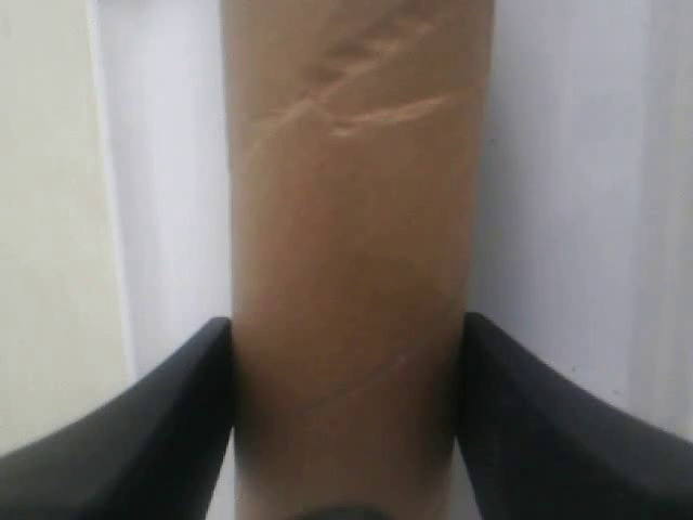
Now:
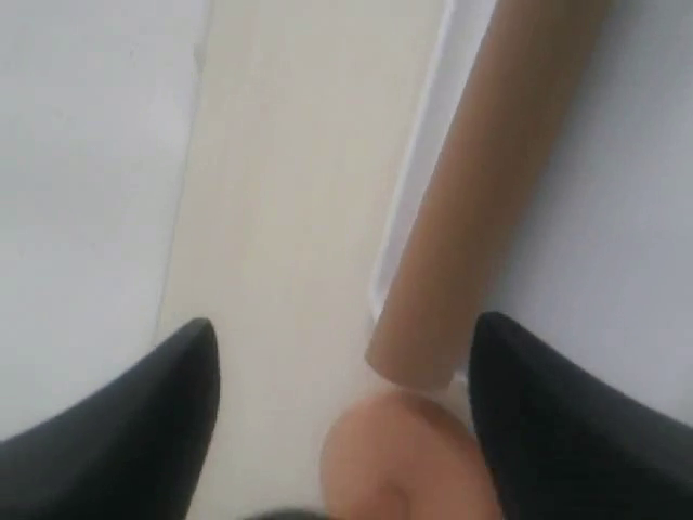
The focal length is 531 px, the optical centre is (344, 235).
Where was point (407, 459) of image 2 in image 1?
out of view
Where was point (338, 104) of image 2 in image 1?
[38, 246]
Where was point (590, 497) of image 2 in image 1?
on the gripper
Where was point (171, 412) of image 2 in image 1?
on the gripper
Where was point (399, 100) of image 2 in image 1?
[96, 229]
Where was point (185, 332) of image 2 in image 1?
on the gripper
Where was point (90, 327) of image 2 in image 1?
out of view
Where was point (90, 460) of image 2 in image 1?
on the gripper
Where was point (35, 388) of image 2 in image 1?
out of view
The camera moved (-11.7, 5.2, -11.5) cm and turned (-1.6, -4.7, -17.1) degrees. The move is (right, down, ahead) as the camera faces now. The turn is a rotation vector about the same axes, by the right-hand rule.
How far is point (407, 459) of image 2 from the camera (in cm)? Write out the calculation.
Match in image 1: out of view, so can't triangulate
Depth by eye: about 32.6 cm
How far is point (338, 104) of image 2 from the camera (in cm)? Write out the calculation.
Match in image 1: (38, 246)
Lens distortion: small
Without the rotation = (38, 246) rotated by (1.6, 4.7, 17.1) degrees = (104, 151)
Parallax in x = 104 - 338 = -234 px
Pixels from centre = 104 - 344 = -240 px
Depth = (focal length * move right - pixels from centre * move ahead) / parallax = (531 * (-11.7) - (-240) * (-11.5)) / (-234) = (-6212.7 - 2760) / (-234) = -8972.7 / (-234) = 38.3 cm
